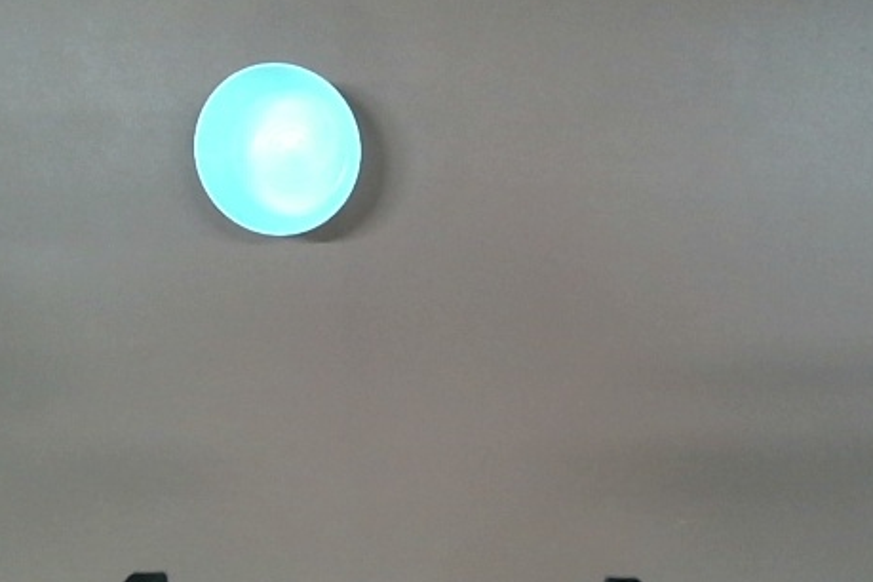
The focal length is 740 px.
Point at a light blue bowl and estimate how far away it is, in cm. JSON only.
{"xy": [278, 141], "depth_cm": 55.2}
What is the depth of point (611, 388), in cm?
58.2
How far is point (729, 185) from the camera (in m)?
0.552
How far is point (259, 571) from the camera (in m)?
0.622
